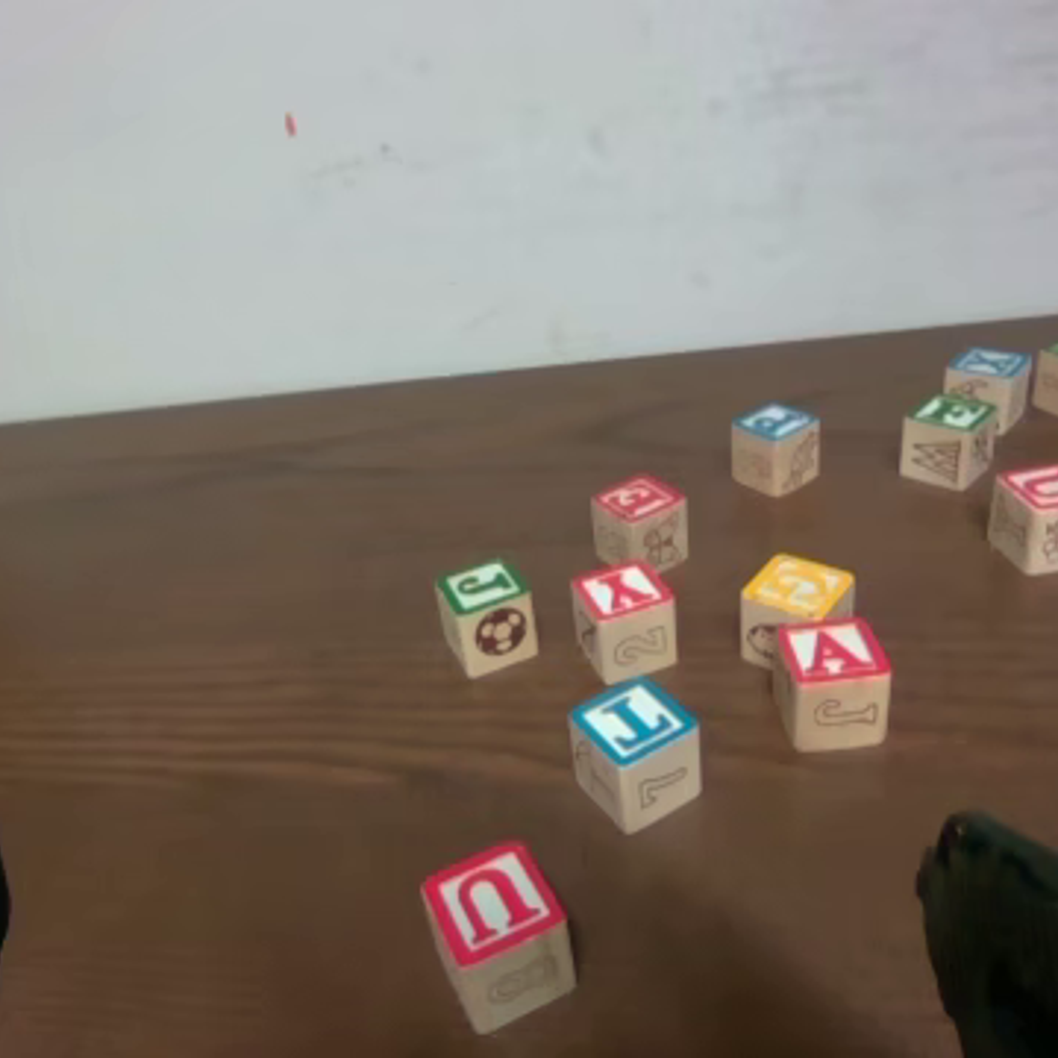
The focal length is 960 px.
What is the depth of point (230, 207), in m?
0.595
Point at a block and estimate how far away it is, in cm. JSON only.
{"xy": [492, 909], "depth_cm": 24.8}
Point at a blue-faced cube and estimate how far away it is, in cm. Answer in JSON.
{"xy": [780, 430], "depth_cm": 43.4}
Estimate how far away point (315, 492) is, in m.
0.528
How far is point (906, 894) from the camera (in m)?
0.265
